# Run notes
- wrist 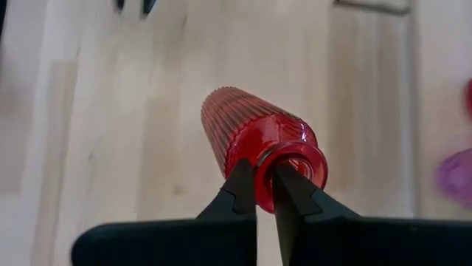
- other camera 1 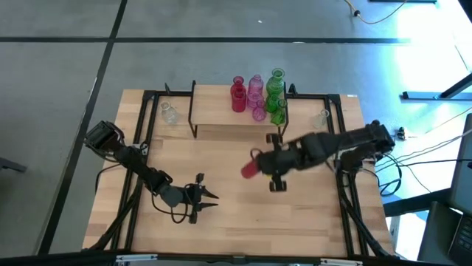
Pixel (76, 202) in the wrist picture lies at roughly 12.0 inches from the camera.
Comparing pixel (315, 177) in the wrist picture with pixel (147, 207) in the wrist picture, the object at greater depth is pixel (147, 207) in the wrist picture.
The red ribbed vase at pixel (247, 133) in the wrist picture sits 4.5 inches from the camera.
